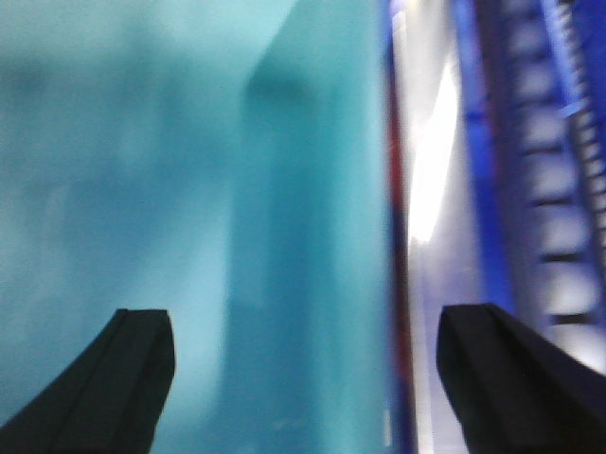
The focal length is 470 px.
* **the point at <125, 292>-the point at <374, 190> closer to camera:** point at <374, 190>
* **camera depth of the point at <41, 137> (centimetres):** 24.2
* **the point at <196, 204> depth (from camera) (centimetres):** 23.8
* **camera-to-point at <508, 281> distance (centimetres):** 25.4
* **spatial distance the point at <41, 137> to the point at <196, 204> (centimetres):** 8.7
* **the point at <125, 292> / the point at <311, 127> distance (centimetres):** 12.7
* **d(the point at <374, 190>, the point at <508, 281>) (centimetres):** 11.9
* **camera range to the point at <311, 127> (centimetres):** 25.4
